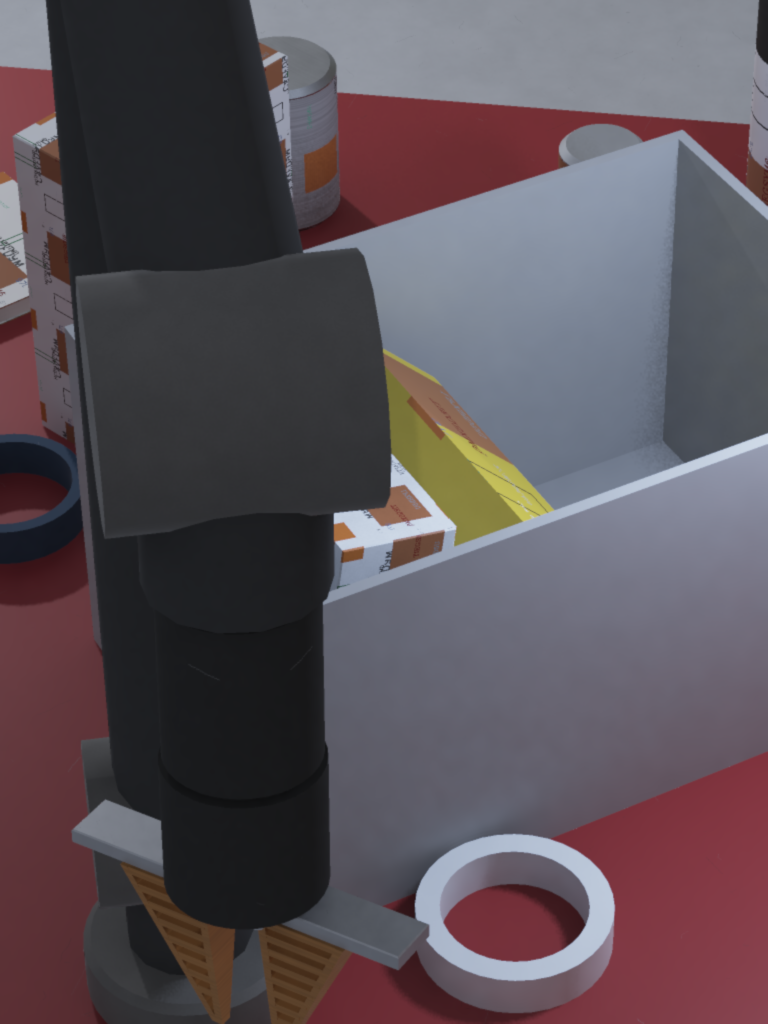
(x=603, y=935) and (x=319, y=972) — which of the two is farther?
(x=603, y=935)

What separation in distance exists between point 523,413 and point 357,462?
912mm

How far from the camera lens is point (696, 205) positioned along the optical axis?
184.0 cm

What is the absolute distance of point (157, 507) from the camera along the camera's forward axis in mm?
997

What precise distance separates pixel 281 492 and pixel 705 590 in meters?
0.695

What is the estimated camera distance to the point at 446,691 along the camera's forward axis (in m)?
1.614

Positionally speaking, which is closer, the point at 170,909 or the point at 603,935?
the point at 170,909

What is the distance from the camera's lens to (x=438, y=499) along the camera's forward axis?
66.42 inches

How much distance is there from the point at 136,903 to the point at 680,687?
1.048 feet

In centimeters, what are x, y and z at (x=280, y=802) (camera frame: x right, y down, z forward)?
(-3.4, 9.6, 107.8)

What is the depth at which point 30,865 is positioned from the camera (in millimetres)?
1713

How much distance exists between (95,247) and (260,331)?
0.282 meters

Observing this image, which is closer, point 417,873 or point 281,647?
point 281,647

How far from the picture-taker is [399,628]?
5.154 feet

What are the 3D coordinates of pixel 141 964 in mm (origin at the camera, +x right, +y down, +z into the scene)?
(-120, 223, 1612)

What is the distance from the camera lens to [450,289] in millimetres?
1815

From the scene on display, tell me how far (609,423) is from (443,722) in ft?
1.204

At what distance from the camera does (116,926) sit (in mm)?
1631

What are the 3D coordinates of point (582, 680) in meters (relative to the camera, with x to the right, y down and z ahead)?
(0.101, 0.086, 1.660)

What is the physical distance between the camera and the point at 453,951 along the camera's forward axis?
5.348ft

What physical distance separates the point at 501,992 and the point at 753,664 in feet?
0.758

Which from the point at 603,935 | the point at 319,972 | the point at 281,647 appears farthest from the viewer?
the point at 603,935

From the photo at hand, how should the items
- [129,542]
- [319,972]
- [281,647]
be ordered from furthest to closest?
[129,542], [319,972], [281,647]
